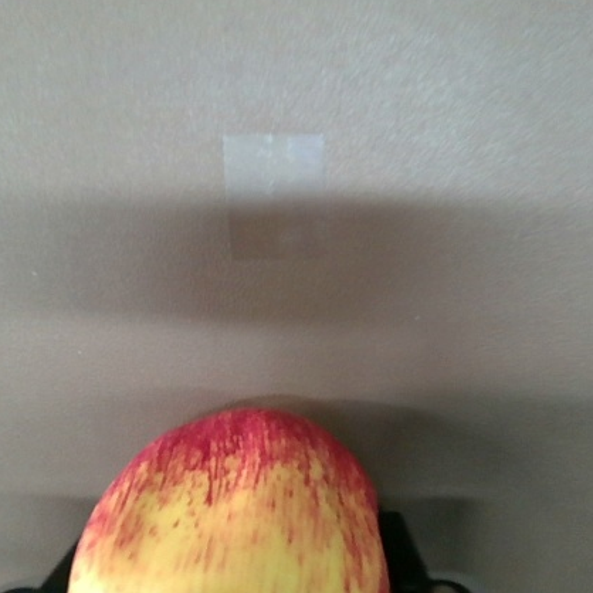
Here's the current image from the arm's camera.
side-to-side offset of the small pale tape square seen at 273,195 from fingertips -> 0.7 centimeters right
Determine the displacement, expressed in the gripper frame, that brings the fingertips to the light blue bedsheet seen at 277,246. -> not found
